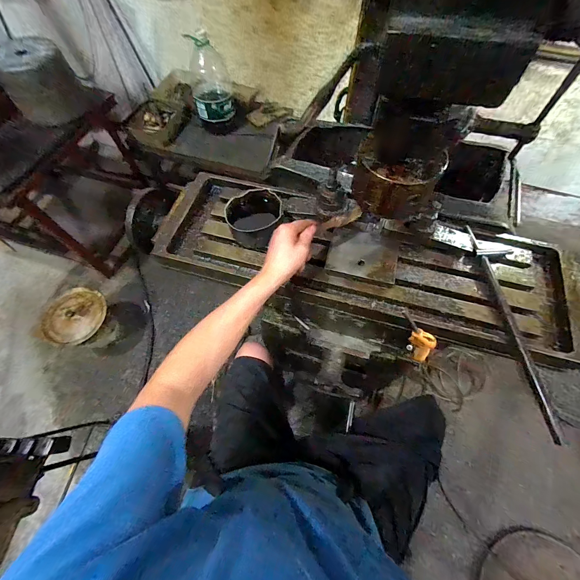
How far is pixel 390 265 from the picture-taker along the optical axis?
1.706 ft

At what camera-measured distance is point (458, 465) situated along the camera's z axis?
1179 mm

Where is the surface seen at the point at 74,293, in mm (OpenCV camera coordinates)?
(-933, 15, 1214)

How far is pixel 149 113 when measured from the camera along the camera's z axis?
1.420 m

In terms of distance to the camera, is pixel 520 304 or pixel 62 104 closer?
pixel 520 304

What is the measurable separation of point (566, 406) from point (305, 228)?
1.569 m

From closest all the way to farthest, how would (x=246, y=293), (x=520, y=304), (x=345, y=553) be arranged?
(x=345, y=553) < (x=246, y=293) < (x=520, y=304)

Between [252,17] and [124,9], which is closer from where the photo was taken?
[252,17]

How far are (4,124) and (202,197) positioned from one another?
111.5 cm

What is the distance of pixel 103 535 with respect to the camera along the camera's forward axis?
0.621 ft

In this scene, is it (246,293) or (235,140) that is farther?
(235,140)

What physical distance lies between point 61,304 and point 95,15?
1522mm

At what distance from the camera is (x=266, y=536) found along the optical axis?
10.30 inches

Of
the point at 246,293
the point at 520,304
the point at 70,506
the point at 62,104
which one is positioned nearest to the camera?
the point at 70,506

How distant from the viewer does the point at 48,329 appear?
1120 millimetres

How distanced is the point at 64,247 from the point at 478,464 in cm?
225.2

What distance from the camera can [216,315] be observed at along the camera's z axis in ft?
1.285

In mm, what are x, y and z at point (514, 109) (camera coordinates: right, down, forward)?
(1023, -822, 1280)

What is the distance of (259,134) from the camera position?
4.677 feet

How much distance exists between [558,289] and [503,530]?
1094 mm

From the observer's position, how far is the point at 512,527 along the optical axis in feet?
3.475

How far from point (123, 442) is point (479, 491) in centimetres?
142.2

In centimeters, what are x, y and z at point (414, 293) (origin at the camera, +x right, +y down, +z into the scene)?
(22.9, 0.7, 51.7)
